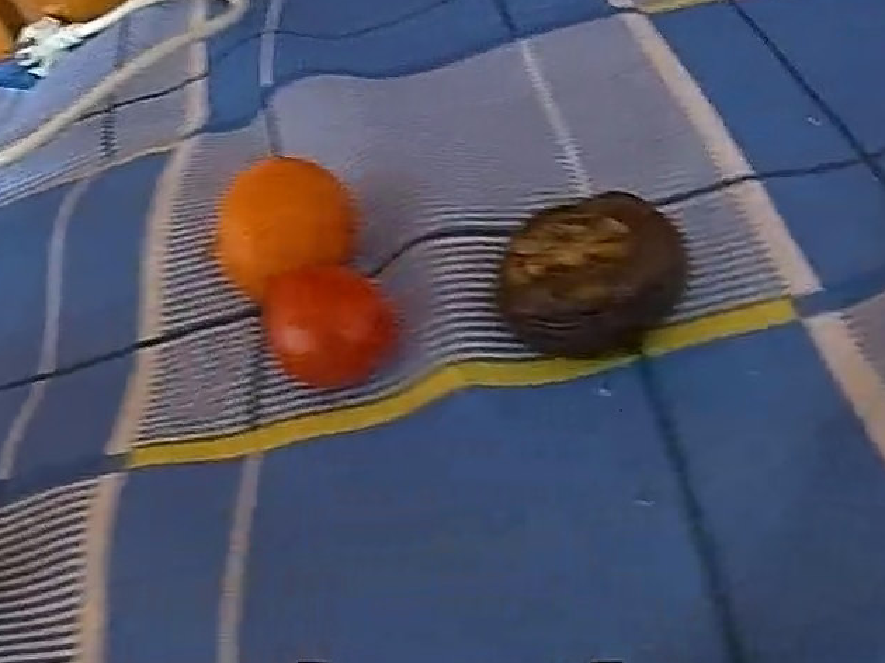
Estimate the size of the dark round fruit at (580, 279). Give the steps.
Actual span ≈ 4.2 cm
Edge pixels: (496, 301), (684, 253)
Span in pixels = √((684 - 496)² + (301 - 253)²) = 194 px
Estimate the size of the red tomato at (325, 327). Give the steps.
Actual span ≈ 3.0 cm
Edge pixels: (269, 341), (391, 311)
Span in pixels = √((391 - 269)² + (341 - 311)²) = 126 px
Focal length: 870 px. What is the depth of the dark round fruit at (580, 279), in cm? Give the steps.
Depth = focal length × actual span / span in pixels = 870 × 4.2 / 194 = 18.8 cm
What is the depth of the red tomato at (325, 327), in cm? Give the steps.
Depth = focal length × actual span / span in pixels = 870 × 3.0 / 126 = 20.7 cm
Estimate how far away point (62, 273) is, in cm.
26.2
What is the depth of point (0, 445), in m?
0.23
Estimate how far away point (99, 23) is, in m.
0.38
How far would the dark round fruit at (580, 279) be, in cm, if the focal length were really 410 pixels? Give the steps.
Depth = focal length × actual span / span in pixels = 410 × 4.2 / 194 = 8.9 cm
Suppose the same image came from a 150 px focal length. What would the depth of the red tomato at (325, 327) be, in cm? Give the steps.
Depth = focal length × actual span / span in pixels = 150 × 3.0 / 126 = 3.6 cm
